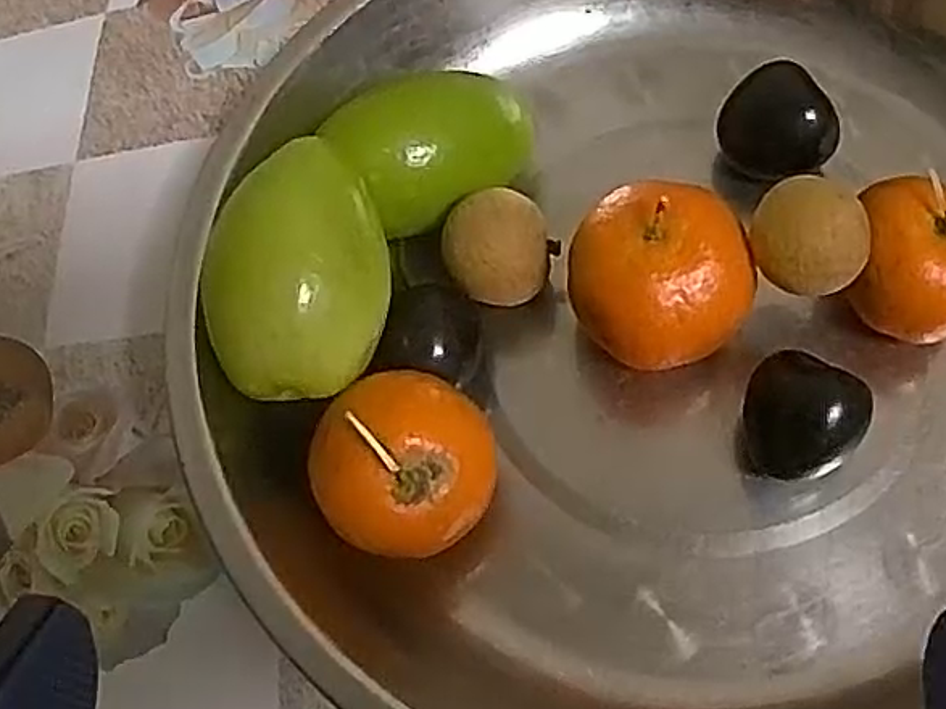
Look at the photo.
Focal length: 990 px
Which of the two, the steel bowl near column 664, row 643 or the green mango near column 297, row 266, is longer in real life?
the steel bowl
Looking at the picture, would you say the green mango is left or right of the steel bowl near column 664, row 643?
left
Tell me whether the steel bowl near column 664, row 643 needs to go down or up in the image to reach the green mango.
up
